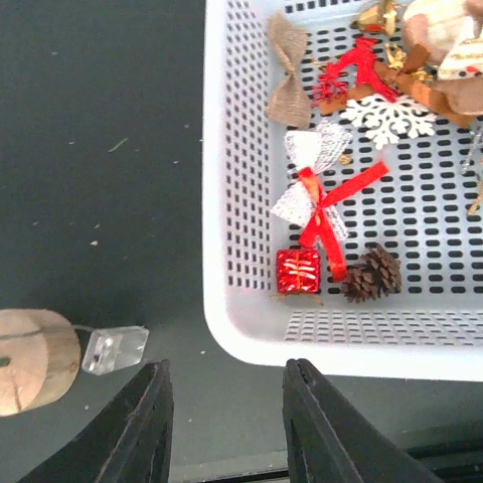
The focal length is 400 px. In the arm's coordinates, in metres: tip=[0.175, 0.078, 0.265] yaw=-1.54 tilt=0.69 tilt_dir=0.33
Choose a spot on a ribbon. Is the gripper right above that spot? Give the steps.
Ribbon: pixel (291, 106)
Going straight down, the gripper lands at: (286, 344)
Error right in the image ≈ 0.005 m
Error up in the image ≈ 0.205 m
Image right, in the arm's axes = (cos(yaw), sin(yaw)) = (cos(-1.54), sin(-1.54)) = (0.031, -1.000)
Image up, in the arm's axes = (-sin(yaw), cos(yaw)) = (1.000, 0.031)
Move = error right × image right + error up × image up = 0.005 × (0.031, -1.000) + 0.205 × (1.000, 0.031) = (0.205, 0.001) m
Goal = tip + move = (0.175, 0.078) + (0.205, 0.001) = (0.380, 0.079) m
Length of the move = √(0.205² + 0.001²) = 0.205 m
Lined up (within 0.02 m)? 0.205 ≥ 0.02, so no
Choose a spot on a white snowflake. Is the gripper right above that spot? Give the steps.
White snowflake: pixel (386, 120)
Going straight down, the gripper lands at: (286, 344)
Error right in the image ≈ 0.086 m
Error up in the image ≈ 0.187 m
Image right, in the arm's axes = (cos(yaw), sin(yaw)) = (cos(-1.54), sin(-1.54)) = (0.031, -1.000)
Image up, in the arm's axes = (-sin(yaw), cos(yaw)) = (1.000, 0.031)
Move = error right × image right + error up × image up = 0.086 × (0.031, -1.000) + 0.187 × (1.000, 0.031) = (0.190, -0.080) m
Goal = tip + move = (0.175, 0.078) + (0.190, -0.080) = (0.365, -0.002) m
Length of the move = √(0.190² + (-0.080)²) = 0.206 m
Lined up (within 0.02 m)? 0.206 ≥ 0.02, so no
